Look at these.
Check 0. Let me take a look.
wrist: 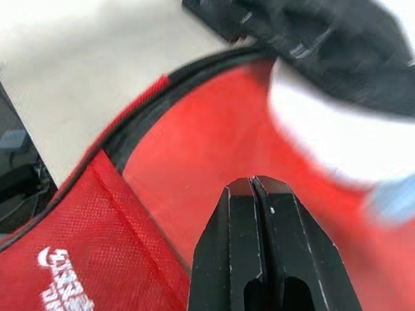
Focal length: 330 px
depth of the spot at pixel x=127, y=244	12.9 cm
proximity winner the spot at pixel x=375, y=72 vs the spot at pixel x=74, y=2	The spot at pixel x=375, y=72
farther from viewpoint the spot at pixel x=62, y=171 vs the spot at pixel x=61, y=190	The spot at pixel x=62, y=171
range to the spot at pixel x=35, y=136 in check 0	18.2 cm
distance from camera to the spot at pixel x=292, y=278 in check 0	6.1 cm
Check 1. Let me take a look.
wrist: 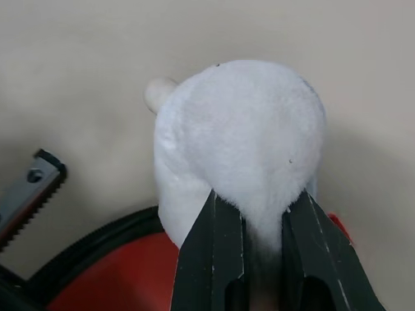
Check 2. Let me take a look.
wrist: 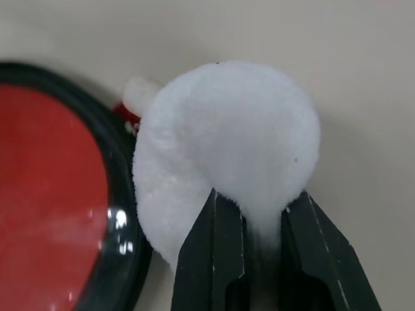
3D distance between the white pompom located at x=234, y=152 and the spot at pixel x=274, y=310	3.7 cm
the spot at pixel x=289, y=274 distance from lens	6.5 cm
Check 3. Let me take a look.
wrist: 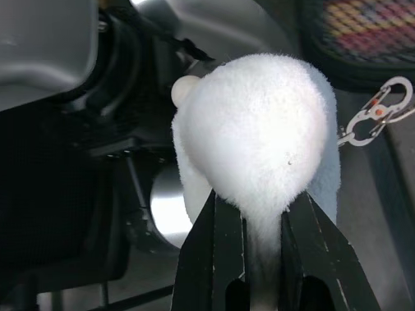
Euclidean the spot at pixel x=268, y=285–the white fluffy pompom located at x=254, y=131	3.6 cm
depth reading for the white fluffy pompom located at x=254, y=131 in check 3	7.3 cm
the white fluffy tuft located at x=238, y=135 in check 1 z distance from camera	7.4 cm
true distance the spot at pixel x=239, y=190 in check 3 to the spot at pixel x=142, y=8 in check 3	25.4 cm
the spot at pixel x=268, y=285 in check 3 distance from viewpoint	7.6 cm
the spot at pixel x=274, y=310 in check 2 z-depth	7.3 cm
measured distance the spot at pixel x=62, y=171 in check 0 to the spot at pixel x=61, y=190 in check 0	2.9 cm
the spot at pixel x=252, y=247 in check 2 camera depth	7.1 cm
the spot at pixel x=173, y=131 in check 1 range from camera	8.9 cm
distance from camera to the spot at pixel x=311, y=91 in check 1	8.2 cm
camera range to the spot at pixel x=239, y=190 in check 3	7.3 cm
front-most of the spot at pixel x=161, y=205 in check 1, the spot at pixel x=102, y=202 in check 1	The spot at pixel x=161, y=205 in check 1
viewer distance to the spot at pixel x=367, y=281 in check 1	6.1 cm
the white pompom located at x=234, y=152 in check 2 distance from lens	7.4 cm
